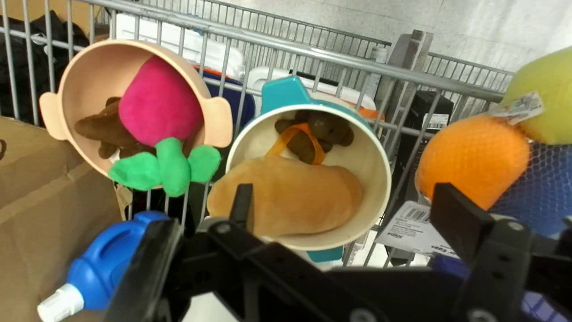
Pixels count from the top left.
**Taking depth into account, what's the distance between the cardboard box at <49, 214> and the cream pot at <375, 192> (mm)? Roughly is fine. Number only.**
262

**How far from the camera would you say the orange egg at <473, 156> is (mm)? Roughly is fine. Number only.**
233

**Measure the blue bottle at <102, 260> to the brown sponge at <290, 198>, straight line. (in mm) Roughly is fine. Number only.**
178

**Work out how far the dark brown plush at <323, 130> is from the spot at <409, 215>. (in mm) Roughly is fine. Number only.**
108

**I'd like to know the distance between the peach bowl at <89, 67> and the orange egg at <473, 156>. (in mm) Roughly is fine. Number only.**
299

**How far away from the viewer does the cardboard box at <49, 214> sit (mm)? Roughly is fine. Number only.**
264

